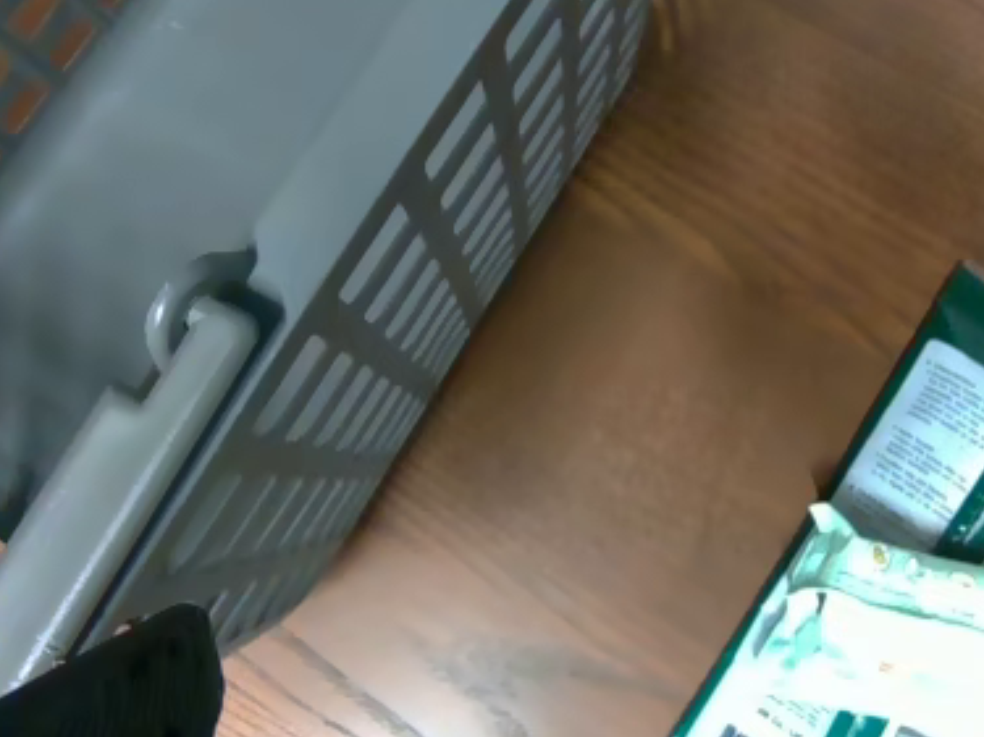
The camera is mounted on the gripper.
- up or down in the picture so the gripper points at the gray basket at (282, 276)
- up
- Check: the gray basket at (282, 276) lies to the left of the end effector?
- yes
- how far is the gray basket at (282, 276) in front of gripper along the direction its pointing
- 0.060 m
